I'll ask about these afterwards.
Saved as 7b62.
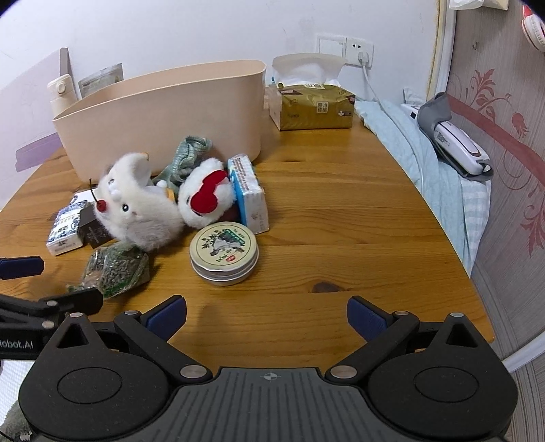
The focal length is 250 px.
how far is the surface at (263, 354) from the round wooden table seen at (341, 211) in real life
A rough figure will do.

I get 16 centimeters.

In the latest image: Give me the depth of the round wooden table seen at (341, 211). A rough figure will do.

25 centimeters from the camera.

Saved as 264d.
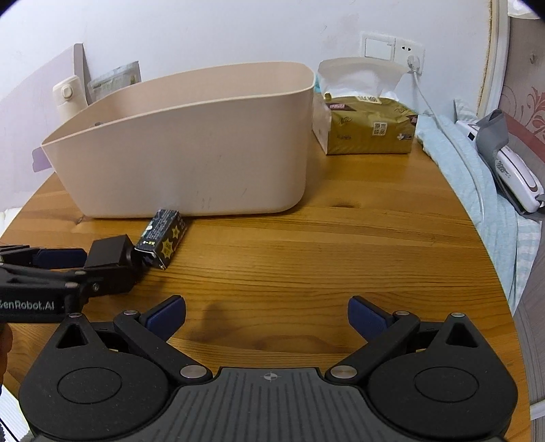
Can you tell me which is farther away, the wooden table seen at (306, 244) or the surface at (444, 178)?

Farther: the surface at (444, 178)

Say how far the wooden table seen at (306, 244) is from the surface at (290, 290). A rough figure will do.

About 5 centimeters apart.

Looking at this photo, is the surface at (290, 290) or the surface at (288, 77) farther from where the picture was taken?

The surface at (288, 77), it's more distant.

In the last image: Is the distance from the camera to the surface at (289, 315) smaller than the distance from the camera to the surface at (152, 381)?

No

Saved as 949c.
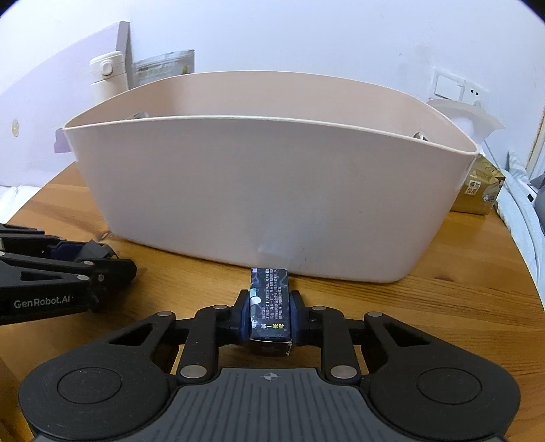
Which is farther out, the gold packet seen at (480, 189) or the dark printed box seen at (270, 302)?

the gold packet

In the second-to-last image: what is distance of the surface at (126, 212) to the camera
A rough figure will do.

24 centimeters or so.

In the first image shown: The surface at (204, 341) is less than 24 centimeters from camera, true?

Yes

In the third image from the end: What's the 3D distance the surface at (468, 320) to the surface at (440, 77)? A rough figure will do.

That's roughly 86 centimeters.

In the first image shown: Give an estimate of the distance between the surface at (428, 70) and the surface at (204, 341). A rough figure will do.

Approximately 93 centimeters.

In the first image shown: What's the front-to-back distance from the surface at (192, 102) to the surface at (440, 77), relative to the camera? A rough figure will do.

Something like 32 centimeters.

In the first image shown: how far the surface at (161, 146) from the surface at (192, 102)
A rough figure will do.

Just about 7 centimeters.

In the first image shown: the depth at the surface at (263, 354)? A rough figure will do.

The camera is 15 centimeters from the surface at (263, 354).

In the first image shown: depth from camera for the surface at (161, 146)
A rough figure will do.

Estimated at 26 centimeters.

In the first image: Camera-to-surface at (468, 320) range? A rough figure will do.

Looks like 7 centimeters.

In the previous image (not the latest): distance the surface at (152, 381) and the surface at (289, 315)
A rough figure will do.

The distance is about 13 centimeters.

